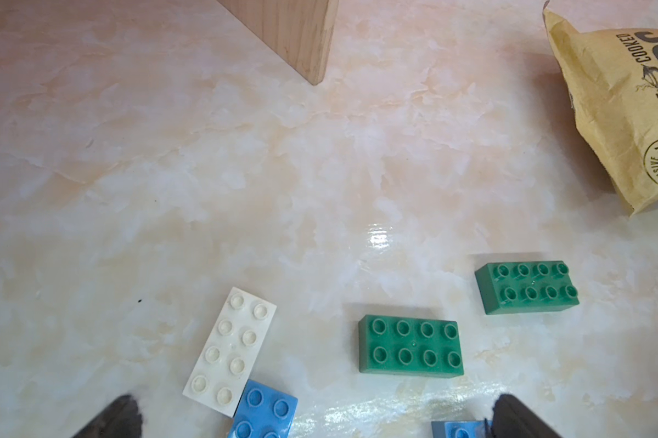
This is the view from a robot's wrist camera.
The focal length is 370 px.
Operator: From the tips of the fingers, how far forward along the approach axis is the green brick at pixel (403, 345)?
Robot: 0.110 m.
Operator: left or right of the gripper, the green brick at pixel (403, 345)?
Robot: The answer is right.
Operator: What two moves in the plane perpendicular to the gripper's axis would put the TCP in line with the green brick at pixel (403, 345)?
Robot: You'd move 0.055 m to the right and 0.095 m down.
